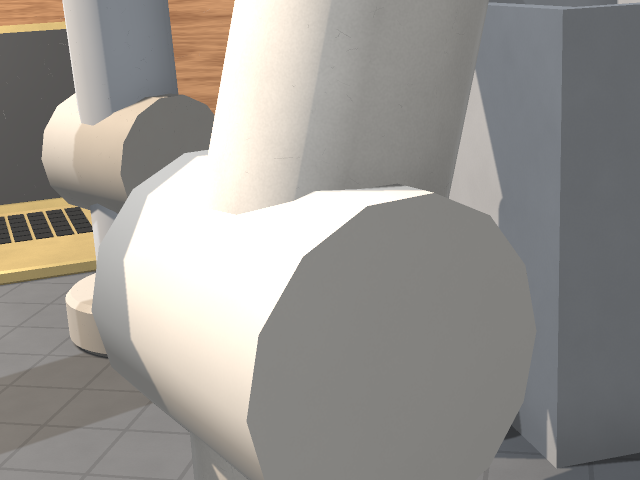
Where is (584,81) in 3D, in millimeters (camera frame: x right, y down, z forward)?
(117, -70, 439)

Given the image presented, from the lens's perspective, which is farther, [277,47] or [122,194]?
[122,194]

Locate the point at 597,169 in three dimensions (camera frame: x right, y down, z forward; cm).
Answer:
(12.6, -3.2, 45.2)

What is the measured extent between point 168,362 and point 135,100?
1.216 feet

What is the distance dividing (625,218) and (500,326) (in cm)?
19.4

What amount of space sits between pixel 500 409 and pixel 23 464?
0.310m

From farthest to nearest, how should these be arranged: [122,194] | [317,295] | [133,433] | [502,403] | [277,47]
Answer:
[122,194] → [133,433] → [502,403] → [277,47] → [317,295]

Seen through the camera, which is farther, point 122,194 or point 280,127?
point 122,194

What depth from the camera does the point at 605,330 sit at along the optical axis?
0.475 metres

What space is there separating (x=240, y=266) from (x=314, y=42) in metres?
0.065

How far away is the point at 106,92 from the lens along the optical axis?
0.627 meters

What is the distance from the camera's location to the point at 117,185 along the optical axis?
2.028 ft

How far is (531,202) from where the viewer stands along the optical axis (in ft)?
1.572

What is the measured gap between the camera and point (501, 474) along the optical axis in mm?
484

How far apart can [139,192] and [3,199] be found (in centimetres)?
74.7

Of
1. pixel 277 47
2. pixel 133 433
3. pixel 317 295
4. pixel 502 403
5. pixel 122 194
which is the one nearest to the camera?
pixel 317 295

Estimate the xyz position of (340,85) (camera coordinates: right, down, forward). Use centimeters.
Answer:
(0.6, -4.3, 27.4)

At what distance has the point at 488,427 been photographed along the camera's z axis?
0.299 m

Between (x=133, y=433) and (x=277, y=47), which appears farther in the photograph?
(x=133, y=433)

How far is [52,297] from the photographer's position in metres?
0.788

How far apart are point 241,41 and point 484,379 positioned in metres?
0.123

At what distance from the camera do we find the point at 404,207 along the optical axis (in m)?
0.264

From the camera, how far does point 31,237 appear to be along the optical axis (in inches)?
36.35
